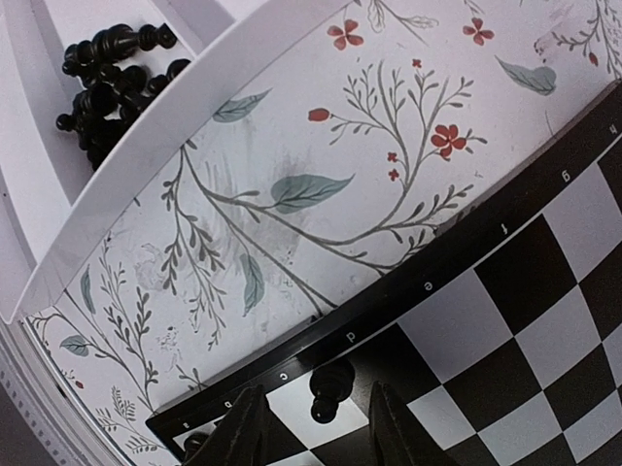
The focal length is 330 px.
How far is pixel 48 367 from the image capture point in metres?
0.175

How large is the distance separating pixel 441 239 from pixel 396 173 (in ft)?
0.101

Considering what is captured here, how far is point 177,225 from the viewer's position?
0.139m

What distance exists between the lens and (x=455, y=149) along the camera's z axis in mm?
113

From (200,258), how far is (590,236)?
0.513 feet

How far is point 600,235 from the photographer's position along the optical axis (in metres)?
0.090

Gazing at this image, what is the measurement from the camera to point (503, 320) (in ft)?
0.329

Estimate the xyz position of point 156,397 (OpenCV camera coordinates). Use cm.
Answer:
(-8.6, 9.2, 15.4)

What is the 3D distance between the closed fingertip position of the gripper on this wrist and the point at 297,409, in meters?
0.032

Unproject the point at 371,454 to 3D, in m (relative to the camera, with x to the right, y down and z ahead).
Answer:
(0.025, 0.093, 0.115)

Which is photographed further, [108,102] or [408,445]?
[108,102]

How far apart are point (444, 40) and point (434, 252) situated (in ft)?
0.273

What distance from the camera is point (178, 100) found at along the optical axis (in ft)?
0.335

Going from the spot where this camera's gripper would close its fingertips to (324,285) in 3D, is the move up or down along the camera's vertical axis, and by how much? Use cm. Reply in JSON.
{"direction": "up", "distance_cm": 3.1}

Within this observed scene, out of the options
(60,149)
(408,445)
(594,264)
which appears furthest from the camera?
(60,149)

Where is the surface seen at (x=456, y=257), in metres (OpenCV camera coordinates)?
(0.047, 0.009, 0.102)

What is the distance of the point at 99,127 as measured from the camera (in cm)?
11.9

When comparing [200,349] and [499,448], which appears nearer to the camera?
[499,448]

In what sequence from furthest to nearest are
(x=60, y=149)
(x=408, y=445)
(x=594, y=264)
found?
(x=60, y=149) > (x=594, y=264) > (x=408, y=445)

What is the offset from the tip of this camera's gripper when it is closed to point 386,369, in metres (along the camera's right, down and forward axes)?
(0.025, -0.003, 0.017)

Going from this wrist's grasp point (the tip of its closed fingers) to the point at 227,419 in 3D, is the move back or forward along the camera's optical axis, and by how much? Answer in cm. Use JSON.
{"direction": "back", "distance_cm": 2.0}

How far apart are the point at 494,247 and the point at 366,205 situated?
0.049 metres

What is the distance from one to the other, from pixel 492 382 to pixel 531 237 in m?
0.056

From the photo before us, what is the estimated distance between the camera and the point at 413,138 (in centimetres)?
11.6

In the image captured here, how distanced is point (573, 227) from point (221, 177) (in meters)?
0.137

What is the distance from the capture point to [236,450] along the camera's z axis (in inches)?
2.48

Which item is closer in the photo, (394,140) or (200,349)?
(394,140)
